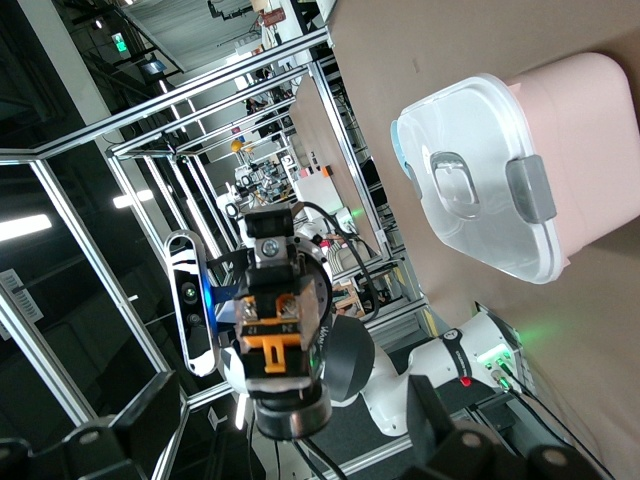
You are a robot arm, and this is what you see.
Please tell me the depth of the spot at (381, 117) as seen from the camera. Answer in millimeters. About 1241 mm from the camera.
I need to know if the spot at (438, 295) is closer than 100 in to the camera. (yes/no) Yes
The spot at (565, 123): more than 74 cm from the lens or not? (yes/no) No
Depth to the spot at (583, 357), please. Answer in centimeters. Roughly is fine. Roughly 68 cm from the viewpoint.
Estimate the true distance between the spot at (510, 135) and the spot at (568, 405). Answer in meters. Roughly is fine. Around 0.73 m, point to point.
